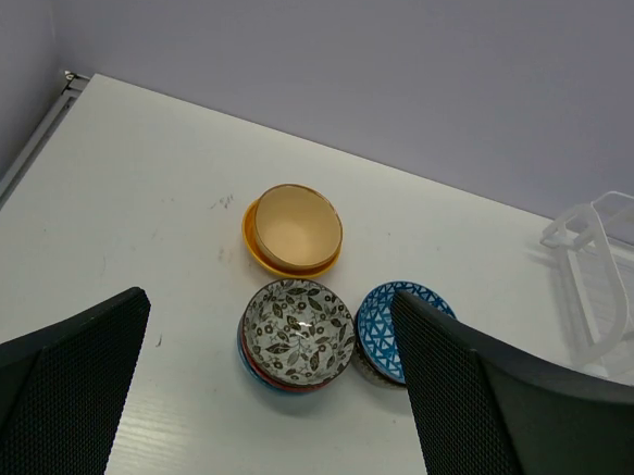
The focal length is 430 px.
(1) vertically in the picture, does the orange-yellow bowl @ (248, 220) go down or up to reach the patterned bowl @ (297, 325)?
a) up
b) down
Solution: b
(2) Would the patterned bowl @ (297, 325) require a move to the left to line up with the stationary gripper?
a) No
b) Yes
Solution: b
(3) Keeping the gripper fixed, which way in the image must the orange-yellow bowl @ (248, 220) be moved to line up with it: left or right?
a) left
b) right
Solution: b
